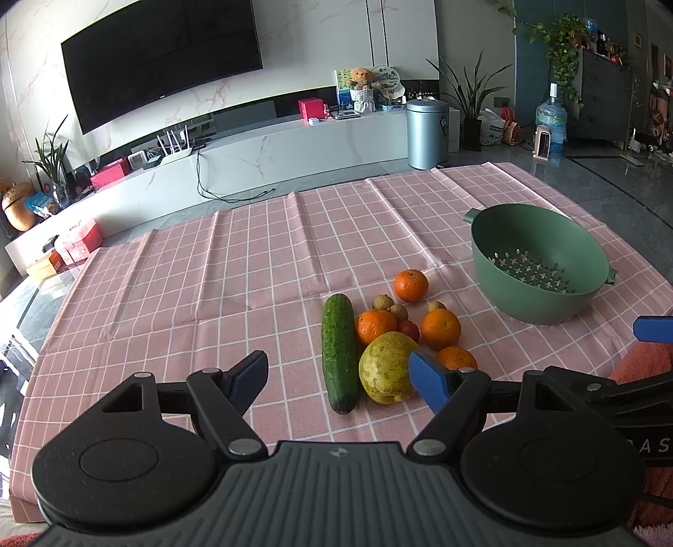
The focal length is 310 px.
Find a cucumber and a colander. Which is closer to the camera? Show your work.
Cucumber: at (340, 346), depth: about 31.3 cm
Colander: at (541, 266), depth: about 41.4 cm
Depths: 31.3 < 41.4
Closer to the camera: cucumber
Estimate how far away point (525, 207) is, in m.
0.400
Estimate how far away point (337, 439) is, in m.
0.272
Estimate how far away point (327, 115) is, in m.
1.722
